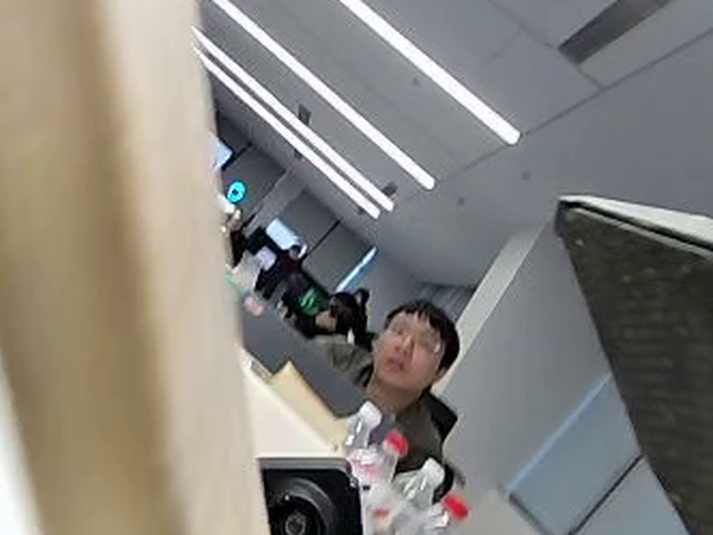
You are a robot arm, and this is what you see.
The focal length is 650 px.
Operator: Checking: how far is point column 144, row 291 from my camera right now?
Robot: 78 mm
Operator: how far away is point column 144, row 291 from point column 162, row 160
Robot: 17 mm
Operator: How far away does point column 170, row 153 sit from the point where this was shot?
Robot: 83 mm
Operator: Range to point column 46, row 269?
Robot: 74 mm
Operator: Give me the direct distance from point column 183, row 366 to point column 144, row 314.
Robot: 12 mm
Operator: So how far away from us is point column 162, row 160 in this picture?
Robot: 80 mm
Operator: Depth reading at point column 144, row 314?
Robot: 79 mm
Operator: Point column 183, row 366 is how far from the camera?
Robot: 88 mm
